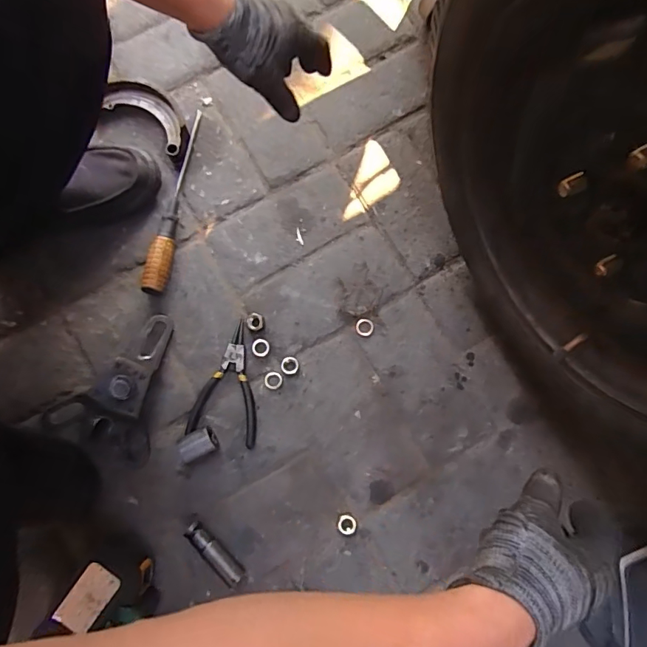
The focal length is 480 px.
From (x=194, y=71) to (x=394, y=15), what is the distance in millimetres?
285

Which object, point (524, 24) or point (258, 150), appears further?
point (258, 150)

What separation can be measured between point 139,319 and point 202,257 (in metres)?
0.11

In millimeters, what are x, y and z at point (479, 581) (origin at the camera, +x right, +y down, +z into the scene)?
(94, 156, 289)

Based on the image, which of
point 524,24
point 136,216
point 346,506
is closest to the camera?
point 524,24

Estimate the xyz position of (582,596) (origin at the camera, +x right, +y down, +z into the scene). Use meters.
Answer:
(0.160, 0.169, 0.296)

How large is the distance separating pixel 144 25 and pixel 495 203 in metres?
0.54

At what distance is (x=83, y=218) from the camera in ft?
1.89

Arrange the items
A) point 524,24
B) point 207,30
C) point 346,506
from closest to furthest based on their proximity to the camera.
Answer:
point 524,24 → point 207,30 → point 346,506

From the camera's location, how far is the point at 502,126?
405mm

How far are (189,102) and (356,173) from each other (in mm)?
241

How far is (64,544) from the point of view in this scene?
513 millimetres

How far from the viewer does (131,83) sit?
1.971ft

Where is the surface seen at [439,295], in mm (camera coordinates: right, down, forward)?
(144, -35, 595)

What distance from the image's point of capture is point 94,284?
0.59 m

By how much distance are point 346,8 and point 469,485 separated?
0.64 m

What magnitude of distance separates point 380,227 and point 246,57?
26.1 cm

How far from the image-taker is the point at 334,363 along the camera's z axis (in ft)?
1.90

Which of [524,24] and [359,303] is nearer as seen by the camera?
[524,24]

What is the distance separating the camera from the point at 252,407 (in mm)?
557

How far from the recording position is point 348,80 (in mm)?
650

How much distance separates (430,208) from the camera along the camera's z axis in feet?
2.02

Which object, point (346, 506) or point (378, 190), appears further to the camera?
point (378, 190)
